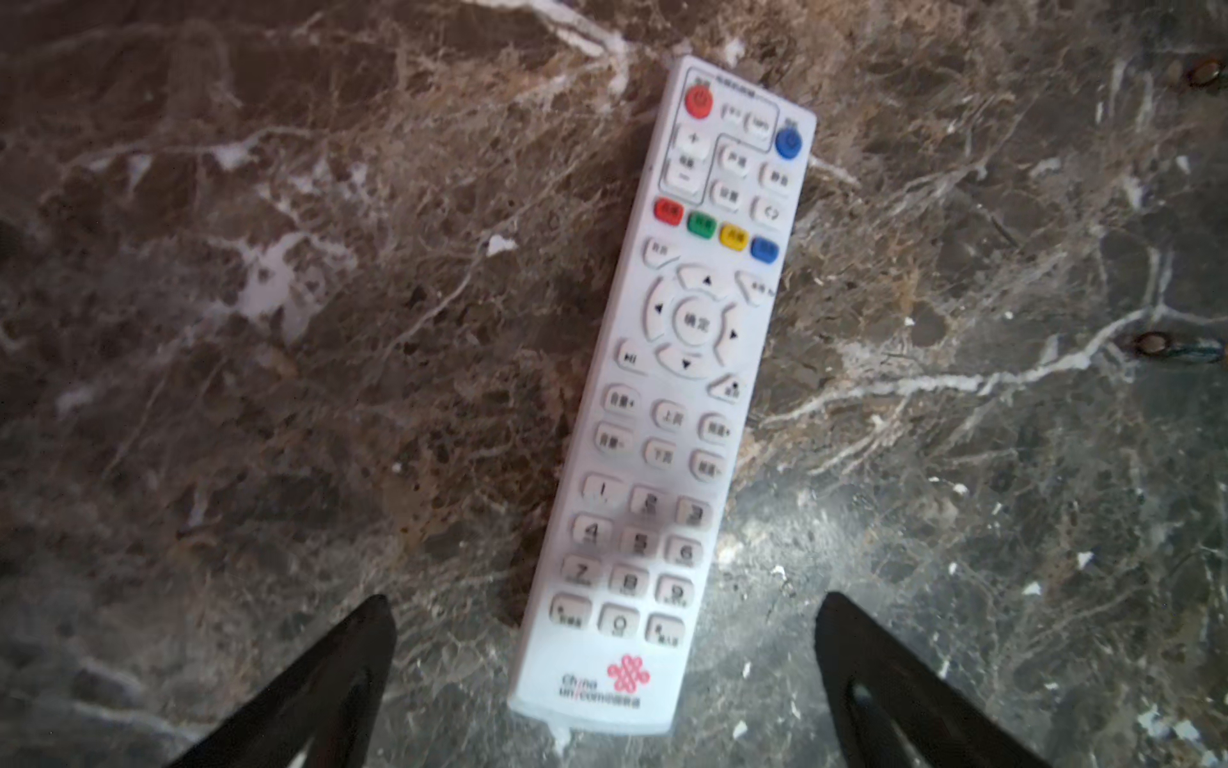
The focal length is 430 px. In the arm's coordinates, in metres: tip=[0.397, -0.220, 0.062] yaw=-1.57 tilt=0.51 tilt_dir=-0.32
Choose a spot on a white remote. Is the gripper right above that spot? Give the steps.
White remote: pixel (611, 614)
Spot straight below the gripper: (580, 566)
Gap right in the picture ~ 0.009 m
Gap up in the picture ~ -0.014 m
Picture right, in the arm's axes = (cos(yaw), sin(yaw)) = (cos(-1.57), sin(-1.57)) = (0.001, -1.000)
Picture up, in the arm's axes = (-sin(yaw), cos(yaw)) = (1.000, 0.001)
Move = gap right * picture right + gap up * picture up = 0.009 * (0.001, -1.000) + (-0.014) * (1.000, 0.001) = (-0.014, -0.009) m
Target = tip + move = (0.397, -0.220) + (-0.014, -0.009) = (0.383, -0.229) m
Distance to move = sqrt((-0.014)**2 + (-0.009)**2) = 0.017 m
Lined up (within 0.02 m)? 0.017 < 0.02, so yes
